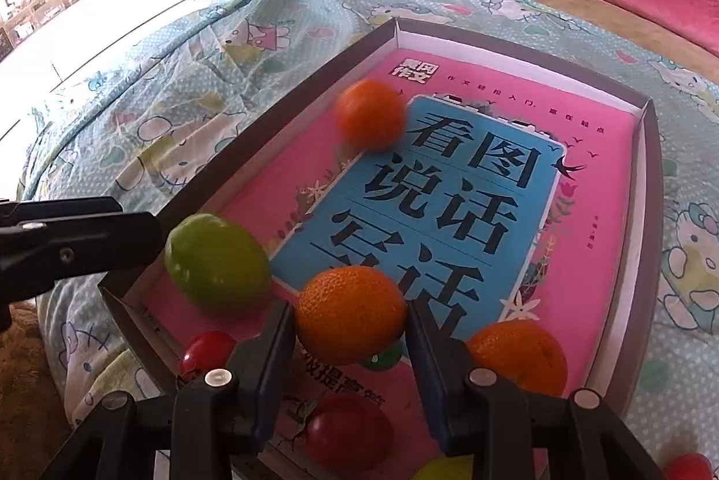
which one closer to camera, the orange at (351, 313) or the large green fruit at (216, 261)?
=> the orange
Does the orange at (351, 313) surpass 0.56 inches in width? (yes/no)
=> yes
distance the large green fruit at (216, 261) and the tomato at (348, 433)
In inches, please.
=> 3.4 inches
